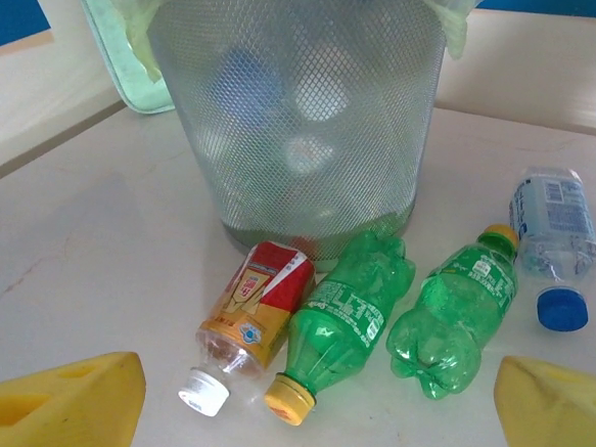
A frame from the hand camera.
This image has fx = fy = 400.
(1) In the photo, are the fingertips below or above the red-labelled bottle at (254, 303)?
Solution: below
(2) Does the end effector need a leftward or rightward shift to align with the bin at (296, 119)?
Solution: left
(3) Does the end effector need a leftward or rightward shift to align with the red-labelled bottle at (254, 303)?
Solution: left
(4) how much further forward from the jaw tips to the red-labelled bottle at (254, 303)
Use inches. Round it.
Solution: 6 in
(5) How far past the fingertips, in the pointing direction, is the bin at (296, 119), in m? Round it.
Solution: 0.20 m
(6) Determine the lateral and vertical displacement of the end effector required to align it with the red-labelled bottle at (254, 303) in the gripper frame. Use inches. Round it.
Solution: left: 2 in, down: 4 in
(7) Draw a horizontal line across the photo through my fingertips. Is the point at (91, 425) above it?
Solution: no
